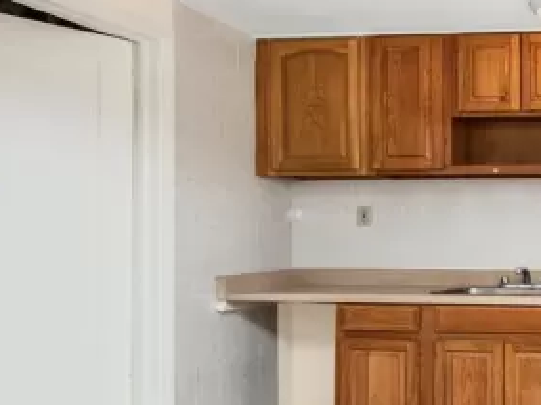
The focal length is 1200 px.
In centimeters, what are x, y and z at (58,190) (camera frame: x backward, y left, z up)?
(-439, 76, 4)

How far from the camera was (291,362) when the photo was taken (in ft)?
20.3

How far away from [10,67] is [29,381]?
1086 millimetres

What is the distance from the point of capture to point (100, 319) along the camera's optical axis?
4.59 metres

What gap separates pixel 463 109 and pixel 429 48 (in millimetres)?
326

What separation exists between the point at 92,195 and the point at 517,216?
7.41ft

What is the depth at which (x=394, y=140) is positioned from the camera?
18.4 ft

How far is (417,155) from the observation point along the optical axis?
5.57 meters

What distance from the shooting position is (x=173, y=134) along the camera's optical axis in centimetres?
481

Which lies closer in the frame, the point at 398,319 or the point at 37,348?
the point at 37,348

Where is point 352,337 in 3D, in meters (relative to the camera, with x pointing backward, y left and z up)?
(-5.28, -0.36, -0.60)

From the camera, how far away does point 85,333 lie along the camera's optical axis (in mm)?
4517

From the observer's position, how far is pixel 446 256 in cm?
593

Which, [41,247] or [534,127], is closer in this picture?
[41,247]

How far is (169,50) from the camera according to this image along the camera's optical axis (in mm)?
4840

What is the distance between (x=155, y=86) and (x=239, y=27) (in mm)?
893

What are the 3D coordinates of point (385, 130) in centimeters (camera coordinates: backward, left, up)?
(-562, -54, 34)

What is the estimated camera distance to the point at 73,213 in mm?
4470

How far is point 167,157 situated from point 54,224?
0.60 m

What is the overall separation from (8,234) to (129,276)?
0.66 m

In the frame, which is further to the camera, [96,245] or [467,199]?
[467,199]
